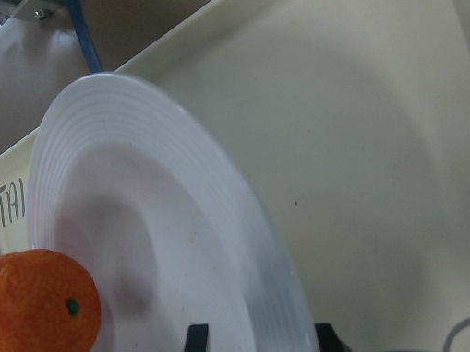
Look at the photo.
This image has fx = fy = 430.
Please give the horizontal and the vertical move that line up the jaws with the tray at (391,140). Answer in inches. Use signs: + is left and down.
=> [-2.0, -3.1]
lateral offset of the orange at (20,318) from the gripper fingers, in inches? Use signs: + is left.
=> 4.4
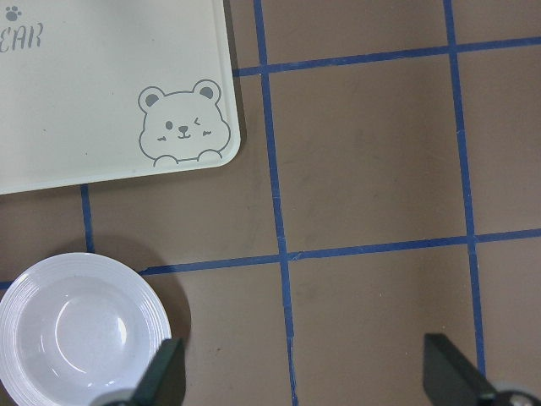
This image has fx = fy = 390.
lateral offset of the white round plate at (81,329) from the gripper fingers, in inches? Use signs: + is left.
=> 10.1
